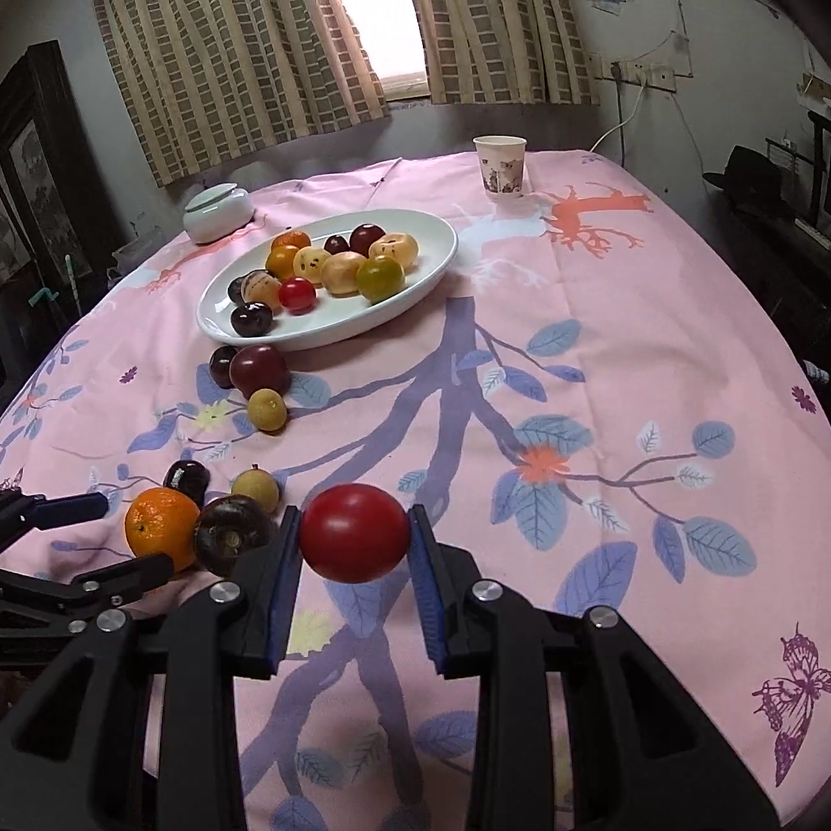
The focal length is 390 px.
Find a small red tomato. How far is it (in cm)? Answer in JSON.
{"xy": [354, 532], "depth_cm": 10.8}
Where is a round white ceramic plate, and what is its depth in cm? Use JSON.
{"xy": [211, 316], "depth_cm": 35.2}
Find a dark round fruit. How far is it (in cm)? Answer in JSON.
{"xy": [233, 526], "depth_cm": 17.5}
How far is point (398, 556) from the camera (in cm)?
11.3
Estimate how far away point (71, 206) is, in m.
1.20
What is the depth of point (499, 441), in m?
0.20
